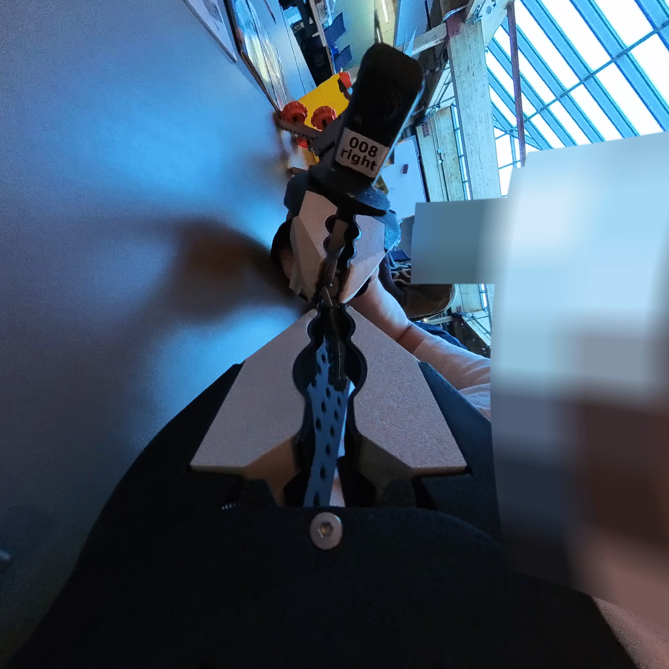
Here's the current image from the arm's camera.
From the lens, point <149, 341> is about 0.113 meters away.
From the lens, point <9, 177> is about 0.082 meters away.
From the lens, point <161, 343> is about 0.118 meters away.
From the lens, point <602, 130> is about 4.729 meters away.
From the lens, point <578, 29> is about 4.299 meters away.
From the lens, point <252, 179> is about 0.256 meters away.
